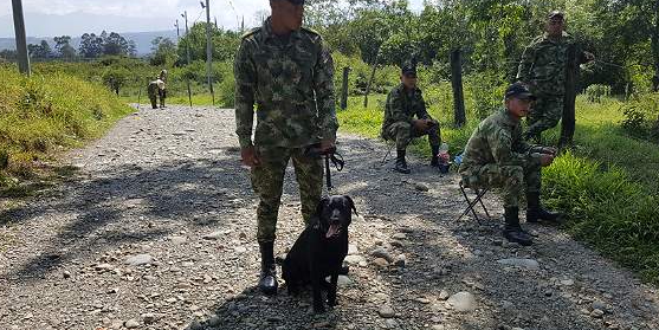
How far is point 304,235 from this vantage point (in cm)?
357

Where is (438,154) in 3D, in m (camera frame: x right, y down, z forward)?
(1.71, -0.17, 8.18)

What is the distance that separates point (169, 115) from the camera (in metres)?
17.5

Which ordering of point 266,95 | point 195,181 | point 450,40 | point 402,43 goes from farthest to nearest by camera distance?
point 402,43 → point 450,40 → point 195,181 → point 266,95

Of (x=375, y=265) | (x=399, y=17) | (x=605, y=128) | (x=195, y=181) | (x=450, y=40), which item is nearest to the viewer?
(x=375, y=265)

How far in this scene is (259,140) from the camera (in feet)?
12.3

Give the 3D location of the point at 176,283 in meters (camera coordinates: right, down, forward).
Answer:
(-1.20, 0.93, 4.06)

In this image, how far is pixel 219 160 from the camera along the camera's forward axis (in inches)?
344

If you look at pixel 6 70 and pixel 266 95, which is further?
pixel 6 70

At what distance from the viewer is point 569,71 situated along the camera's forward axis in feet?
24.5

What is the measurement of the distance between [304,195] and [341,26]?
43.8 meters

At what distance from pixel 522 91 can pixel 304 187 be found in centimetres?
235

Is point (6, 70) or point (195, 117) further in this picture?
point (195, 117)

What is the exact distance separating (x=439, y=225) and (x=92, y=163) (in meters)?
5.70

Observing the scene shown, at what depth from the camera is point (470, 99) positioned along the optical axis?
12134 mm

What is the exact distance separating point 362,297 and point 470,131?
6.06m

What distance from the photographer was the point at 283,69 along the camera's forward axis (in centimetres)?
361

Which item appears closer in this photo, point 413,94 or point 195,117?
point 413,94

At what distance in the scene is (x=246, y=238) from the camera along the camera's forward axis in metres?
5.00

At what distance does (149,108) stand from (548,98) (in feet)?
62.3

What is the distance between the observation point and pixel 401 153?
802 cm

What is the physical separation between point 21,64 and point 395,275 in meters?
13.3

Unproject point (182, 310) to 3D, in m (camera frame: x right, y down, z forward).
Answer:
(-1.03, 1.02, 3.65)
